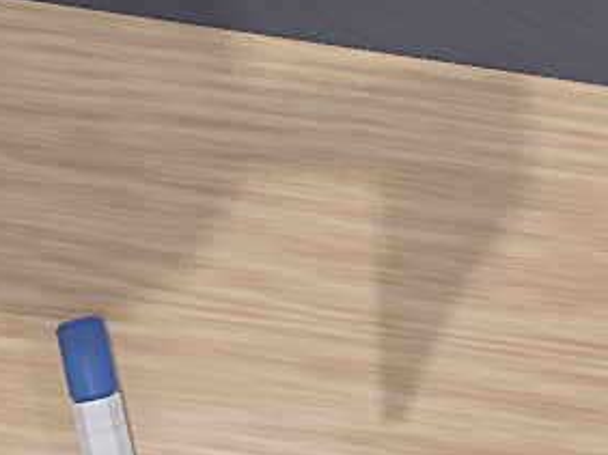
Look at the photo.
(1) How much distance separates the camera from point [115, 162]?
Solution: Looks like 18 cm.
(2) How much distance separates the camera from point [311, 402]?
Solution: Looks like 18 cm.
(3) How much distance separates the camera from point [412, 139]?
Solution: Looks like 19 cm.
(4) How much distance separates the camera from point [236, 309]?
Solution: Looks like 18 cm.
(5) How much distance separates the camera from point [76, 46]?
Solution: Looks like 18 cm.
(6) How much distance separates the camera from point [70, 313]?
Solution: Looks like 18 cm.
